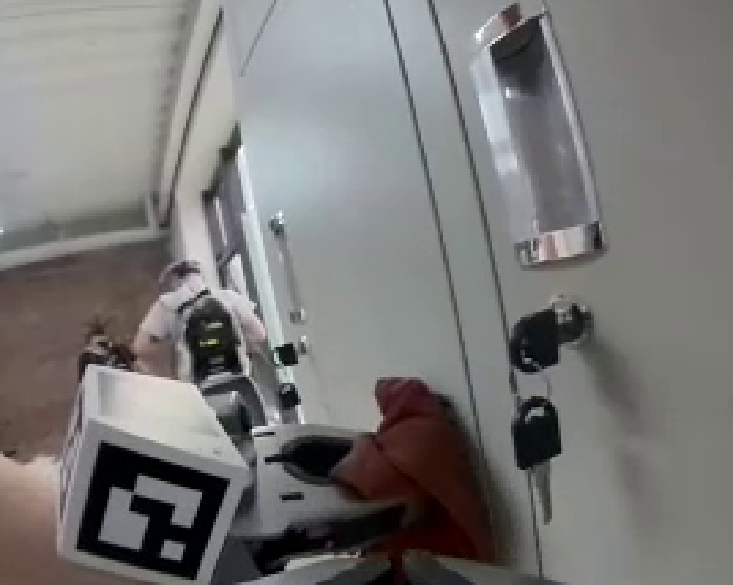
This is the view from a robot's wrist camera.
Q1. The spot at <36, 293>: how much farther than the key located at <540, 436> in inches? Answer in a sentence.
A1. Compared with the key located at <540, 436>, the spot at <36, 293> is farther from the lens by 121.9 inches.

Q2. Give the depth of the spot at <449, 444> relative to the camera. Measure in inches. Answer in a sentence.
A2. Seen from the camera, the spot at <449, 444> lies at a depth of 8.3 inches.

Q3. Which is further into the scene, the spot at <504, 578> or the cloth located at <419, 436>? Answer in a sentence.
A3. Measured from the camera, the farther of the spot at <504, 578> and the cloth located at <419, 436> is the cloth located at <419, 436>.

